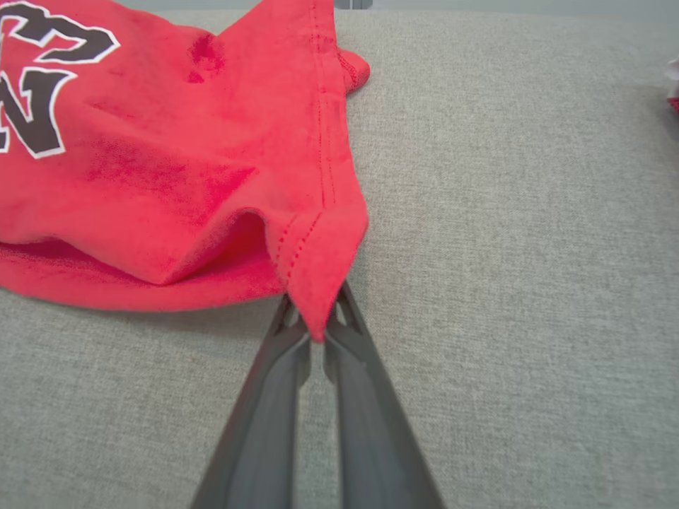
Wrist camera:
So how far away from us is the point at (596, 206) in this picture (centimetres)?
The point at (596, 206) sits about 18.4 cm away.
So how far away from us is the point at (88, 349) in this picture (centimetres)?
The point at (88, 349) sits about 14.3 cm away.
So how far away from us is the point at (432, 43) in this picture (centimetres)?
The point at (432, 43) sits about 26.6 cm away.
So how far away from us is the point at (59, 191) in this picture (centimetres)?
The point at (59, 191) sits about 14.8 cm away.
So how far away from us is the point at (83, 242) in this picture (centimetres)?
The point at (83, 242) sits about 13.9 cm away.
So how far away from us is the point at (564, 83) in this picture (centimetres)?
The point at (564, 83) sits about 23.8 cm away.
